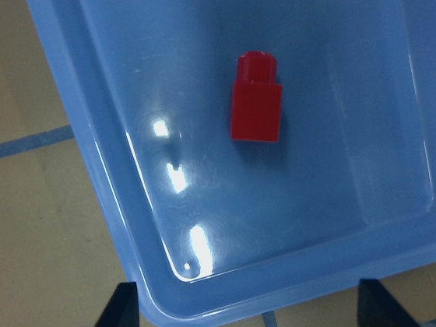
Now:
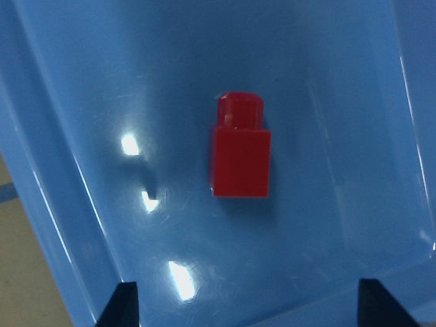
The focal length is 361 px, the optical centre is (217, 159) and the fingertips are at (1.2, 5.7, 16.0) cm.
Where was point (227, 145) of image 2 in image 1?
[243, 95]
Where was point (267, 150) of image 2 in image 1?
[278, 101]
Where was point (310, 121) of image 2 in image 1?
[321, 80]
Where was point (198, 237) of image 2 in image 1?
[219, 181]
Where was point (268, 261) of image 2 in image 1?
[280, 204]
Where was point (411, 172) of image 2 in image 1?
[413, 133]
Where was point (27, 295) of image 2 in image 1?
[75, 222]
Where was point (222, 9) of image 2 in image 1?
out of view
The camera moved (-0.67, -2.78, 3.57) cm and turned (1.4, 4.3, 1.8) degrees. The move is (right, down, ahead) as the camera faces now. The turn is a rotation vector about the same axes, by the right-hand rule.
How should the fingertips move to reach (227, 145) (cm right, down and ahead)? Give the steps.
In image 1: (243, 95)
Lens distortion: small
Corrected for the turn = (243, 95) rotated by (-1.4, -4.3, -1.8) degrees = (214, 104)
Shift in y = 104 - 145 = -41 px
Pixels from centre = 104 - 159 = -55 px
Depth = (focal length * move down - pixels from centre * move ahead) / shift = (361 * (-2.78) - (-55) * 3.57) / (-41) = (-1003.58 - (-196.35)) / (-41) = -807.23 / (-41) = 19.7 cm
Right of the camera = (x - centre x) * depth / focal length = (227 - 217) * 19.7 / 361 = 0.5 cm
Down from the camera = (y - centre y) * depth / focal length = (145 - 159) * 19.7 / 361 = -0.8 cm
Offset = (right, down, depth) - fingertips = (0.5, -0.8, 19.7) - (1.2, 5.7, 16.0) = (-0.7, -6.5, 3.7) cm
Between the fingers? no
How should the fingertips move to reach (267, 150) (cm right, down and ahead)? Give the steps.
In image 1: (278, 101)
Lens distortion: small
Corrected for the turn = (278, 101) rotated by (-1.4, -4.3, -1.8) degrees = (249, 109)
Shift in y = 109 - 150 = -41 px
Pixels from centre = 109 - 159 = -50 px
Depth = (focal length * move down - pixels from centre * move ahead) / shift = (361 * (-2.78) - (-50) * 3.57) / (-41) = (-1003.58 - (-178.5)) / (-41) = -825.08 / (-41) = 20.1 cm
Right of the camera = (x - centre x) * depth / focal length = (267 - 217) * 20.1 / 361 = 2.8 cm
Down from the camera = (y - centre y) * depth / focal length = (150 - 159) * 20.1 / 361 = -0.5 cm
Offset = (right, down, depth) - fingertips = (2.8, -0.5, 20.1) - (1.2, 5.7, 16.0) = (1.6, -6.2, 4.1) cm
Between the fingers? no
